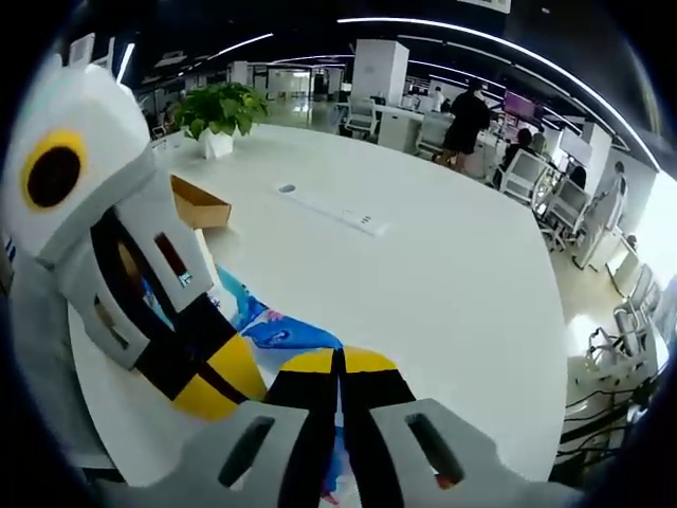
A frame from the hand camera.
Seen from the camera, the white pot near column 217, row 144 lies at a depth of 67 centimetres.
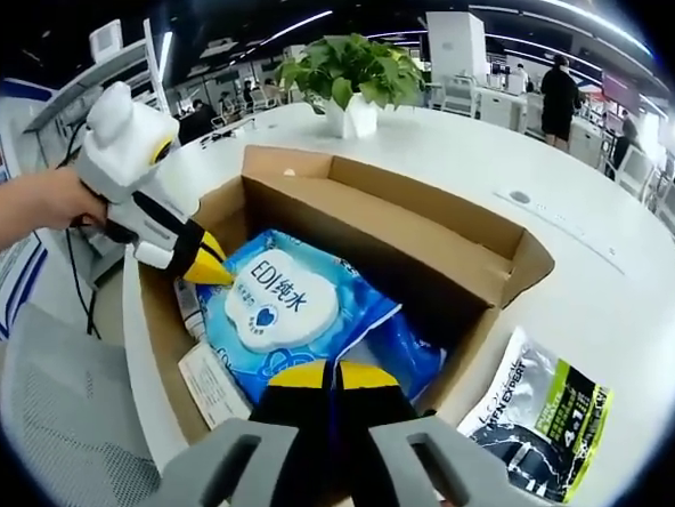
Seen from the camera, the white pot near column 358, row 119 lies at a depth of 56 centimetres.
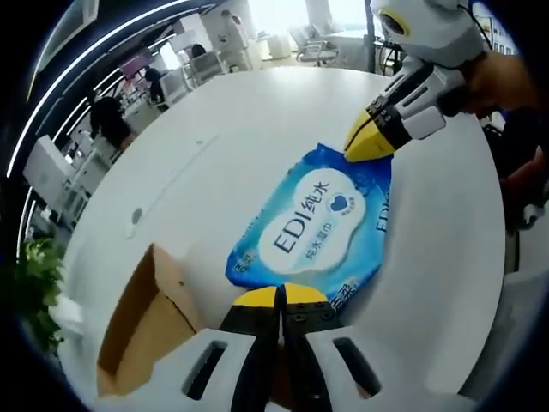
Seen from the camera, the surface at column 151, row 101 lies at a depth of 180 centimetres.
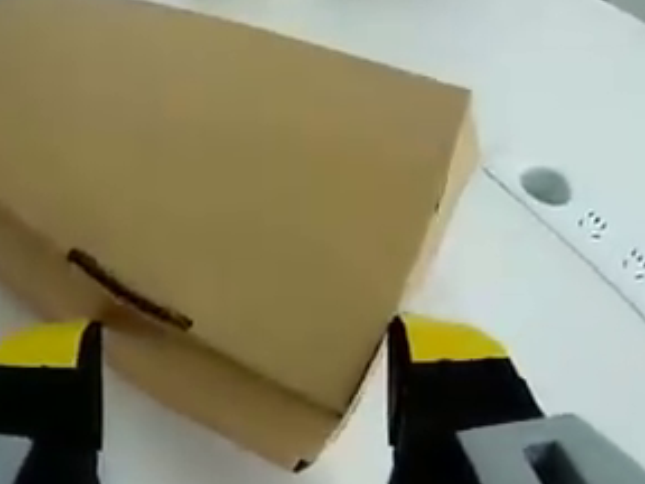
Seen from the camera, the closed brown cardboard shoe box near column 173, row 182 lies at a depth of 14 centimetres.
